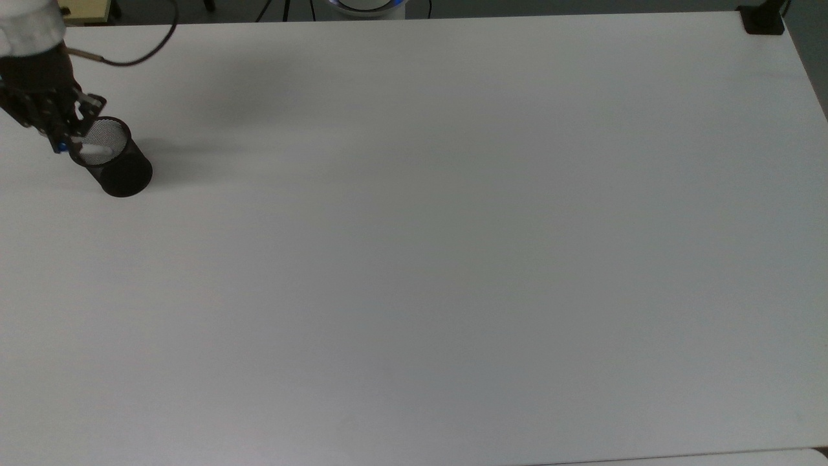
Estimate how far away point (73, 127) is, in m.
0.732
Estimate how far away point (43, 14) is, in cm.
59.5
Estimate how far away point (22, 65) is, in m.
0.622
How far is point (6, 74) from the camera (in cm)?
63.4
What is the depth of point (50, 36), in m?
0.616
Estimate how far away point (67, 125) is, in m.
0.722
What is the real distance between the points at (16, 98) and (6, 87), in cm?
3.0
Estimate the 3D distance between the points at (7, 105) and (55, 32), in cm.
15.0
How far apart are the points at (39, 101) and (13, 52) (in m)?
0.102
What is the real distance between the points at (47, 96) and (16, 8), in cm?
13.8
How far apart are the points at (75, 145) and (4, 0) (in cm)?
23.1
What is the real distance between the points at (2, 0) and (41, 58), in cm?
7.6
